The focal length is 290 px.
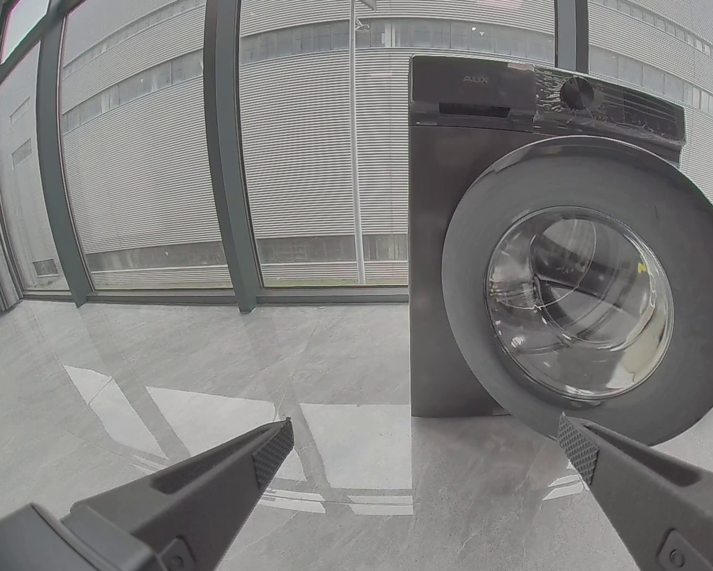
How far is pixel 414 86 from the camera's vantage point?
1.293ft

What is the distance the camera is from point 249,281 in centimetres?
139.7

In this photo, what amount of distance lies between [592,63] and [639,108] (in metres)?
0.970

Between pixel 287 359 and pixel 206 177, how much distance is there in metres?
0.943

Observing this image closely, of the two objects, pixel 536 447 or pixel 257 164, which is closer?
pixel 536 447

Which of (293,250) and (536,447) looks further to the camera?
(293,250)

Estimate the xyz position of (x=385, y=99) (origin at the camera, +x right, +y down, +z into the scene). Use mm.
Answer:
(88, -753, 1030)

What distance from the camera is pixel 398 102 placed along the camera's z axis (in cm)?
102.6

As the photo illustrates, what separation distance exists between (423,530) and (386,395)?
1.342 feet

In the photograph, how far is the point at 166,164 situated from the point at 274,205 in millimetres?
639

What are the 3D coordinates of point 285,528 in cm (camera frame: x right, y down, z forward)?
(-17.7, 51.1, 50.6)

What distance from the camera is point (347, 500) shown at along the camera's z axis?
1.818 ft

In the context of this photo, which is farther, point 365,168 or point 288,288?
point 288,288

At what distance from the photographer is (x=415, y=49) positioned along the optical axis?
917 mm

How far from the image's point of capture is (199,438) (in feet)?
2.424

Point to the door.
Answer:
(597, 289)

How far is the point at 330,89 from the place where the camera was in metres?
1.051

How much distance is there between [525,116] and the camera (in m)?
0.372
